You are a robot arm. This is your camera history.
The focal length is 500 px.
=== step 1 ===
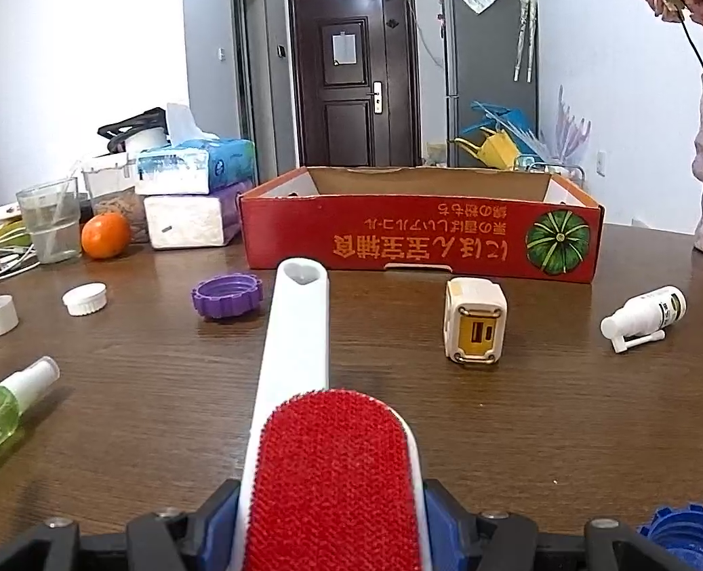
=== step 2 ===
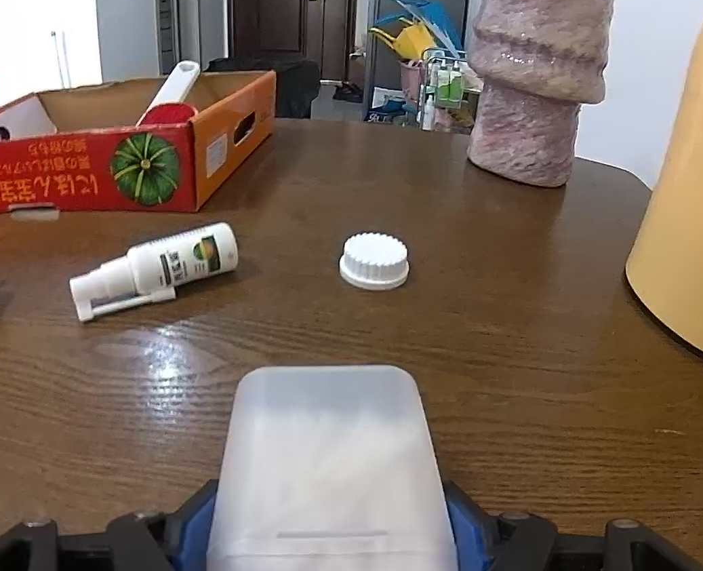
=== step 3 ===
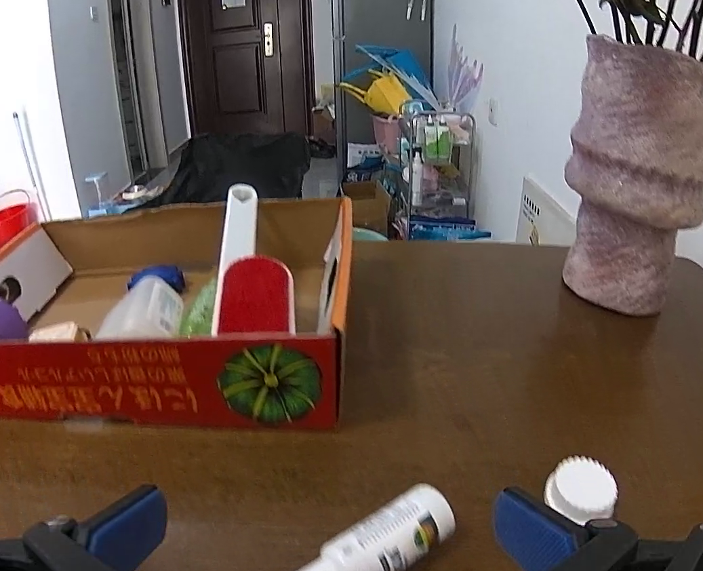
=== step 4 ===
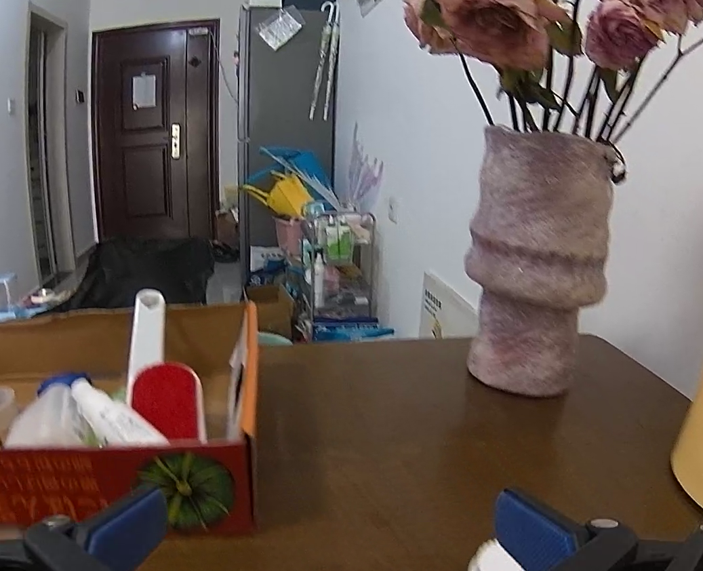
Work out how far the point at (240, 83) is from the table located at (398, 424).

2.762 meters.

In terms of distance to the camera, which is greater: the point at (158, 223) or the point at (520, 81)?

The point at (158, 223).

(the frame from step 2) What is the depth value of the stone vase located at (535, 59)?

0.390 meters.

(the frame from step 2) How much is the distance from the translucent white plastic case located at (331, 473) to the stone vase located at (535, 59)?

0.405 meters.

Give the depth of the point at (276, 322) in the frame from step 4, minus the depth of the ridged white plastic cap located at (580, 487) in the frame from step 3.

1.955 meters.

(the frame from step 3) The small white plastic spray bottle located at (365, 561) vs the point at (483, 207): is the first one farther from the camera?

No.

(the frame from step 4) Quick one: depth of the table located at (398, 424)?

0.395 meters.

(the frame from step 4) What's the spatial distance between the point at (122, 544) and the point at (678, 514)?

0.363 meters.

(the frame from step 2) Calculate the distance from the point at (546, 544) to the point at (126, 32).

3.360 meters.

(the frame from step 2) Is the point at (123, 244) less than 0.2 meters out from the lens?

No.

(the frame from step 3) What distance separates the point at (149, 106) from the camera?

3.666 meters.

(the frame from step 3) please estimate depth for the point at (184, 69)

4.226 meters.

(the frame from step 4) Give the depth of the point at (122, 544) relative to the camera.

0.089 meters.

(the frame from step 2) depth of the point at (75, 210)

0.369 meters.

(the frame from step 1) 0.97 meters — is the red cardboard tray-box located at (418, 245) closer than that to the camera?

Yes.

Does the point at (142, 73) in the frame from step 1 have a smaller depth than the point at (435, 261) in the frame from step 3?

No.

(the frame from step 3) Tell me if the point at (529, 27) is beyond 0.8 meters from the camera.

Yes.

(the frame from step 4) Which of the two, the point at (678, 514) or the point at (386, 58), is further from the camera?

The point at (386, 58).

